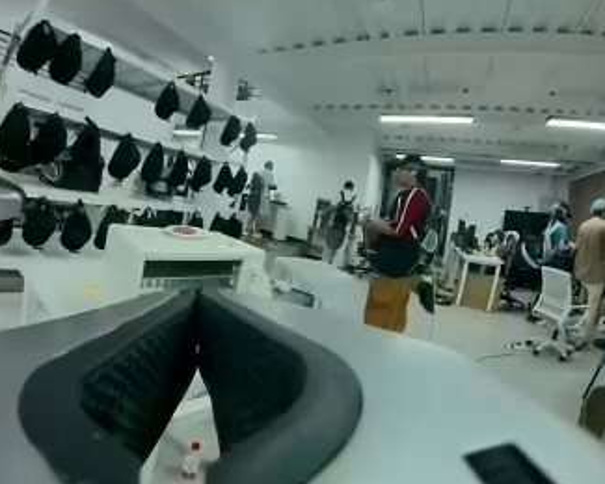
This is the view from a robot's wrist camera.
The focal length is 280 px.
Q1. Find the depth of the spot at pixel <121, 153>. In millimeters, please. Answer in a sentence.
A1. The spot at pixel <121, 153> sits 1272 millimeters from the camera.

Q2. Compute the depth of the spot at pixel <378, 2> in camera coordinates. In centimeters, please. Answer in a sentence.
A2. From the lens, the spot at pixel <378, 2> is about 158 centimeters away.

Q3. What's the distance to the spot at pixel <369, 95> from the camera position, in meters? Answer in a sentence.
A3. In camera coordinates, the spot at pixel <369, 95> has a depth of 4.08 meters.

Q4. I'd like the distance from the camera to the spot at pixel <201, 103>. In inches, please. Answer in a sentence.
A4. Measured from the camera, the spot at pixel <201, 103> is 68 inches away.

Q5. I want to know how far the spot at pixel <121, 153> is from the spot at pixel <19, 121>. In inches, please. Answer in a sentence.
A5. The segment joining the spot at pixel <121, 153> and the spot at pixel <19, 121> has a length of 23 inches.

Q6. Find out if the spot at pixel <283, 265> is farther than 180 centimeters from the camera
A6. Yes

